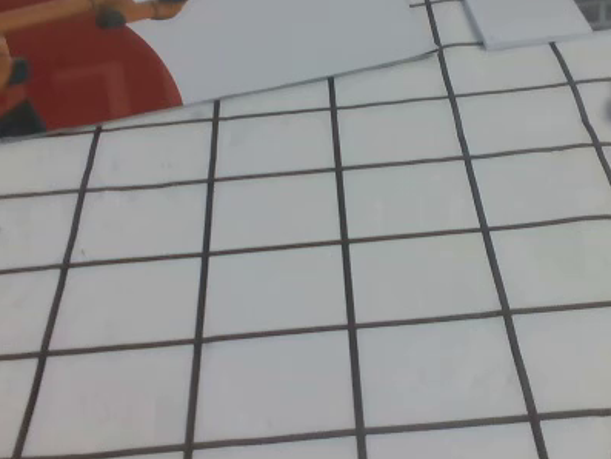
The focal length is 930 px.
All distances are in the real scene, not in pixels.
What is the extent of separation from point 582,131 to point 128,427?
0.652ft

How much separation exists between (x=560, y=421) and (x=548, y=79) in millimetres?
168

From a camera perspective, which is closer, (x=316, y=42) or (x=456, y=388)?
(x=456, y=388)

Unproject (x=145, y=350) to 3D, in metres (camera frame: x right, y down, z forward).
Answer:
(-0.049, 0.037, 0.288)

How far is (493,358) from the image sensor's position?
274 millimetres

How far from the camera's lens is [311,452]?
25.6 cm

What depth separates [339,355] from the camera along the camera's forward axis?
28.0 centimetres

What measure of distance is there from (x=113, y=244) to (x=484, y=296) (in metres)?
0.13

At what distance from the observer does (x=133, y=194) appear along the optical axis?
13.50 inches

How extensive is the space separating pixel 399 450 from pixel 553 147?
0.474 feet

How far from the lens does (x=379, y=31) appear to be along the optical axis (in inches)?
16.07

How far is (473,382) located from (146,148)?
0.535 feet

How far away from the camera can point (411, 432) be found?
0.26 m

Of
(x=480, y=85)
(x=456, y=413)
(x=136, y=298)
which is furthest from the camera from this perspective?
(x=480, y=85)

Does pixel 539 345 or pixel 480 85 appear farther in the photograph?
pixel 480 85

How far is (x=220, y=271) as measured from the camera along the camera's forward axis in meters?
0.31

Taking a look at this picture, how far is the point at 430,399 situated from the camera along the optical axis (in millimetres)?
265

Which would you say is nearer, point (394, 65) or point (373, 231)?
point (373, 231)

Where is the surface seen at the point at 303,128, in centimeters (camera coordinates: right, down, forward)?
(-0.1, -4.0, 36.4)

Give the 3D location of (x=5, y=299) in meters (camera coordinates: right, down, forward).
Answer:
(-0.098, 0.023, 0.309)

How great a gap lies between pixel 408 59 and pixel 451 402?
6.99 inches

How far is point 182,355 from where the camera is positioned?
285 mm

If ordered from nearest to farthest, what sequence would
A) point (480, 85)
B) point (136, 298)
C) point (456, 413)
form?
point (456, 413)
point (136, 298)
point (480, 85)
